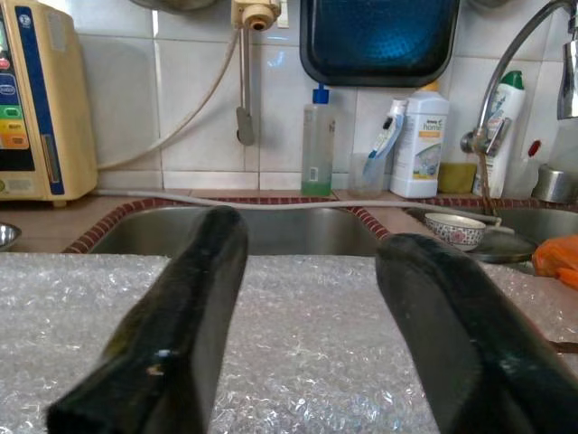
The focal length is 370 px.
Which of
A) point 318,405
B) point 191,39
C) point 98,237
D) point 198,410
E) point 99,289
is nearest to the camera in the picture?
point 198,410

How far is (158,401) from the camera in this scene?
0.051 metres

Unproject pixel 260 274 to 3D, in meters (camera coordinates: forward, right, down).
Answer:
(0.315, -0.026, 0.052)

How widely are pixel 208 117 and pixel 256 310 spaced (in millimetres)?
516

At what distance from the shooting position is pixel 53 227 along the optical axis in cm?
50.2

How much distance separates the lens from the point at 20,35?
0.477 metres

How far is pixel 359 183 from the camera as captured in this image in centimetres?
69.4

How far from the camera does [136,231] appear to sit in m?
0.611

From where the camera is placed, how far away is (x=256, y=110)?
70.1cm

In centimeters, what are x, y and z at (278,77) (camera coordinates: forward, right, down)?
(68.9, -2.2, -26.0)

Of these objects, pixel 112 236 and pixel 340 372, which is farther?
pixel 112 236

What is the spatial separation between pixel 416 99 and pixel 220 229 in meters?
0.666

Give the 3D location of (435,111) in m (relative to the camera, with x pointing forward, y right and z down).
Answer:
(0.666, 0.269, -0.189)

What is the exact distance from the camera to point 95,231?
1.640 feet

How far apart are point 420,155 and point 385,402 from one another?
56.2 cm

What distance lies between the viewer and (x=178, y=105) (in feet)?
2.250

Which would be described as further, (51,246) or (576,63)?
(576,63)

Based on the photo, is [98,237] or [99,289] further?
[98,237]

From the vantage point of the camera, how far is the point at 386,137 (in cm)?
66.1

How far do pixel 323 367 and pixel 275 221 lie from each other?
0.459 m

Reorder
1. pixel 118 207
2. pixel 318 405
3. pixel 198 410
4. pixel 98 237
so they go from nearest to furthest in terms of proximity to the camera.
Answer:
pixel 198 410
pixel 318 405
pixel 98 237
pixel 118 207

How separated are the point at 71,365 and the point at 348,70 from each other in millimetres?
601

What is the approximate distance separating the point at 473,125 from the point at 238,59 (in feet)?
1.643
